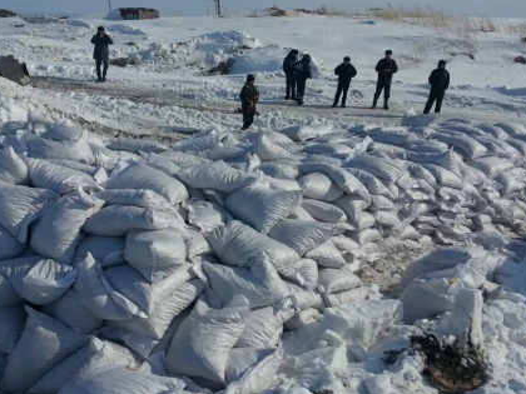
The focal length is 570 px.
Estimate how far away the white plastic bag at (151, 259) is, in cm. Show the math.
Endpoints: (123, 254), (186, 254)
True size ≈ 33.3 cm
Apparent size = 186 − 123 = 63 px
Distance = focal length × true size / apparent size = 570 × 33.3 / 63 = 301.3 cm
